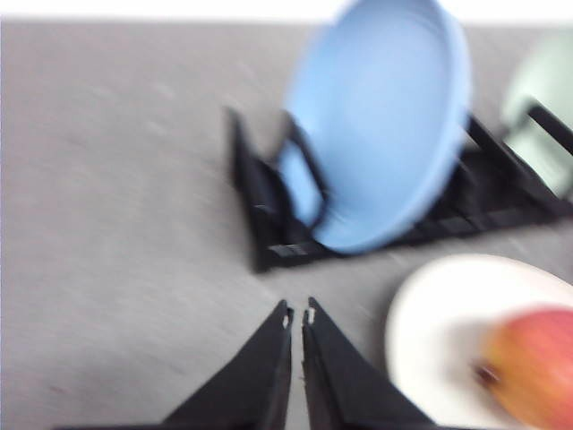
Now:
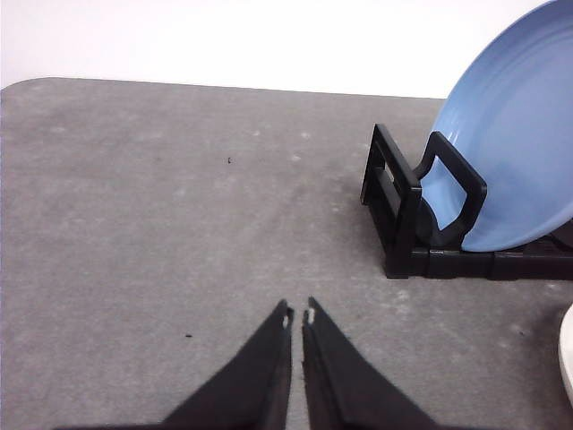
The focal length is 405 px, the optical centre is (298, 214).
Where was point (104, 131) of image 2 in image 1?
out of view
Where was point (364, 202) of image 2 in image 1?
[230, 183]
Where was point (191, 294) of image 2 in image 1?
[49, 340]
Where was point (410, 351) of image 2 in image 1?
hidden
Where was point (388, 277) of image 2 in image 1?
[253, 275]
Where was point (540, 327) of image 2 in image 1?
[381, 304]
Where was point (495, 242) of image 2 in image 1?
[343, 239]
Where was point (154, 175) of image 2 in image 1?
out of view
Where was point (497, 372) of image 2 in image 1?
hidden
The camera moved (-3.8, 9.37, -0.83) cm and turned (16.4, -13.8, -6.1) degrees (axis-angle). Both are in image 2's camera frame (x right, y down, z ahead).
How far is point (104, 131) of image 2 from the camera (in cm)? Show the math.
Match in image 1: out of view, so can't triangulate
Depth ≈ 50.5 cm
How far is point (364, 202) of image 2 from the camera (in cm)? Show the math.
Match in image 1: (230, 183)
Lens distortion: small
Without the rotation = (230, 183) rotated by (-16.4, 13.8, 6.1) degrees = (326, 298)
Disparity in y = 298 - 202 = 96 px
Pixels from centre = 298 - 214 = 84 px
Depth = (focal length · move down - pixels from centre · move ahead) / disparity = (405 · 9.37 - 84 · (-0.83)) / 96 = (3794.85 - (-69.72)) / 96 = 3864.57 / 96 = 40.3 cm
